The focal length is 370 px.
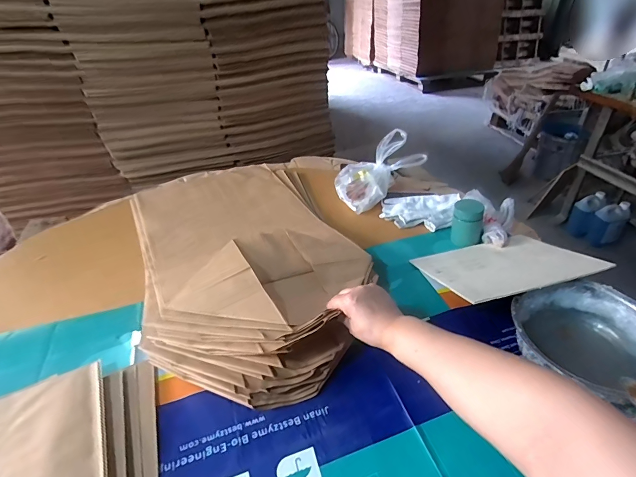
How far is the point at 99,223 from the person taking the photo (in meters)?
0.96

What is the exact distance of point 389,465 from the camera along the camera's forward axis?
17.56 inches

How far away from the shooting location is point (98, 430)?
48.9cm

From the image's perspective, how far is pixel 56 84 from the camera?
3.696 ft

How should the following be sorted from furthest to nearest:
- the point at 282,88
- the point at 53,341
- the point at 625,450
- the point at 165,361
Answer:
the point at 282,88
the point at 53,341
the point at 165,361
the point at 625,450

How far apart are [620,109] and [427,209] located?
1.37 m

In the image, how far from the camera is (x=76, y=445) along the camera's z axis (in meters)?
0.47

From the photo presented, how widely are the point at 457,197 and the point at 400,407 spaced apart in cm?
61.3

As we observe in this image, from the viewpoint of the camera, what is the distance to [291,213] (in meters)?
0.92

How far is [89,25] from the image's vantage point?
1.05 m

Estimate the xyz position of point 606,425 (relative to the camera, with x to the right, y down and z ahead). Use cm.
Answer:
(21.0, 13.6, 24.6)

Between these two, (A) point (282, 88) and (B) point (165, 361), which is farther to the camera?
(A) point (282, 88)

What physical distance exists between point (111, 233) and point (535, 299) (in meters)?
0.93

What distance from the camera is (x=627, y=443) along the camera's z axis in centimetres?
23.2

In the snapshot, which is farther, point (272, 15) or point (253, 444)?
point (272, 15)

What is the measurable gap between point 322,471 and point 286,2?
4.090ft

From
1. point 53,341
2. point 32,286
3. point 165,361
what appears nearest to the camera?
point 165,361

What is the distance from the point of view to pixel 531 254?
27.04 inches

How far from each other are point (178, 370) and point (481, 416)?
42.5 centimetres

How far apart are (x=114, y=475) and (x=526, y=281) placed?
63.8 centimetres

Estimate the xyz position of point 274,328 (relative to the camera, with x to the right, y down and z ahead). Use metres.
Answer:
(-0.056, 0.120, 0.498)

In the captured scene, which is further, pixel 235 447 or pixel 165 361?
pixel 165 361

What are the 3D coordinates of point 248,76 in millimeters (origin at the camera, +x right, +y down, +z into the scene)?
(-222, -538, 1248)
